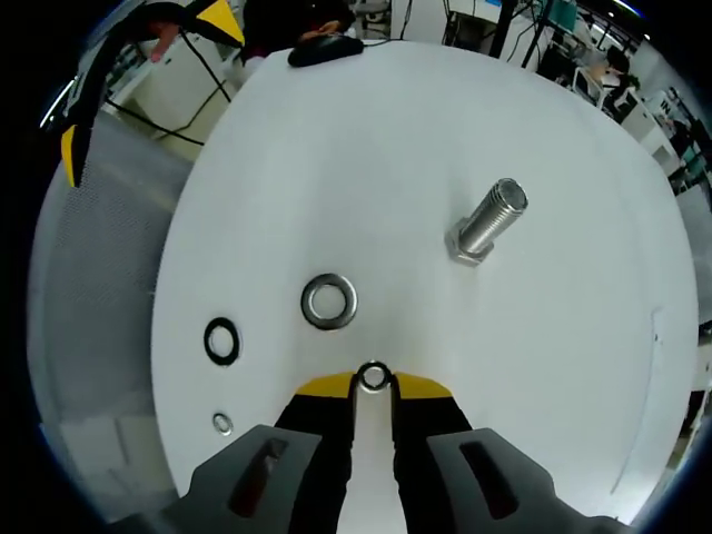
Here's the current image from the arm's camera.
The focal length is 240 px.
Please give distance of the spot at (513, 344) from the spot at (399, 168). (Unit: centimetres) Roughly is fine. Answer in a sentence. A string stretched from the spot at (513, 344) to the spot at (399, 168) would measure 15 cm.
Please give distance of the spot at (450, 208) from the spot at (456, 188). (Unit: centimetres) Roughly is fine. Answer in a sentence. A string stretched from the spot at (450, 208) to the spot at (456, 188) would measure 2 cm.
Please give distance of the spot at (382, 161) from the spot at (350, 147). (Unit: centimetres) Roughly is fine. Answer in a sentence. A string stretched from the spot at (382, 161) to the spot at (350, 147) would measure 3 cm.
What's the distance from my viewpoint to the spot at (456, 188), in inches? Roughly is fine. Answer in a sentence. From the viewpoint of this photo, the spot at (456, 188) is 6 in away.
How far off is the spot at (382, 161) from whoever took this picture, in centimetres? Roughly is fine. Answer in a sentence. The spot at (382, 161) is at a depth of 17 cm.
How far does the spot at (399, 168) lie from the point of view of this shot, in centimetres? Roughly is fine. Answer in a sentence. Measured from the camera, the spot at (399, 168) is 17 cm away.
